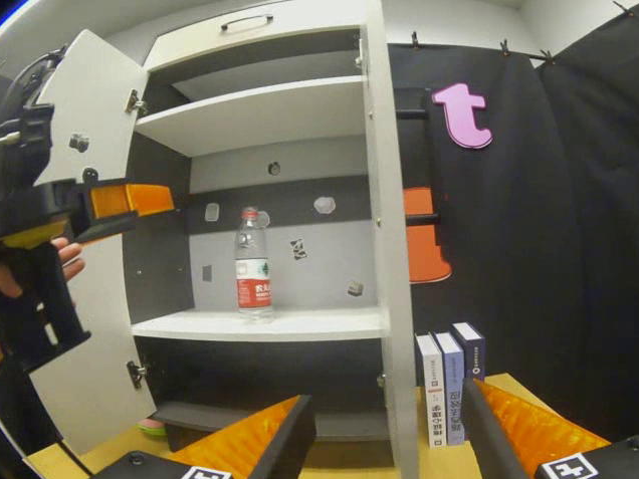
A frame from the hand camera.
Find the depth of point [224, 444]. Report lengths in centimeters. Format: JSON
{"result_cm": 9.3}
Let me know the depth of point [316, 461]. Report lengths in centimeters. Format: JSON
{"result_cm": 55.7}
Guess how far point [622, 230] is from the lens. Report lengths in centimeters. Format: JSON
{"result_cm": 65.4}
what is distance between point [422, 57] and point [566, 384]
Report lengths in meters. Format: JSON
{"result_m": 1.503}
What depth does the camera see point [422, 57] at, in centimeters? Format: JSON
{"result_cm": 101.4}
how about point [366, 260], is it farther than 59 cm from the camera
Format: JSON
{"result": true}
